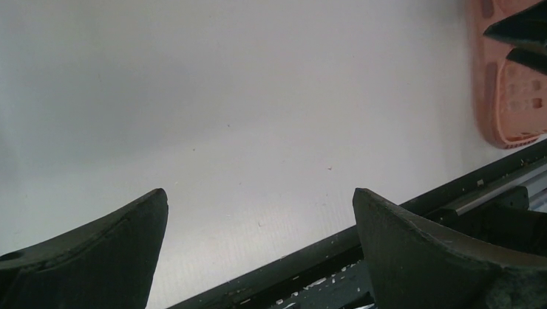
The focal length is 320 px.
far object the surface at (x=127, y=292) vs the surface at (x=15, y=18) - the surface at (x=15, y=18)
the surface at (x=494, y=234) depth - 436 millimeters
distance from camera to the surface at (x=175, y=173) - 258 millimeters
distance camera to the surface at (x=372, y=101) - 363 millimeters
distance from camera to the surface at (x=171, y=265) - 257 millimeters
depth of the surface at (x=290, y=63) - 311 millimeters
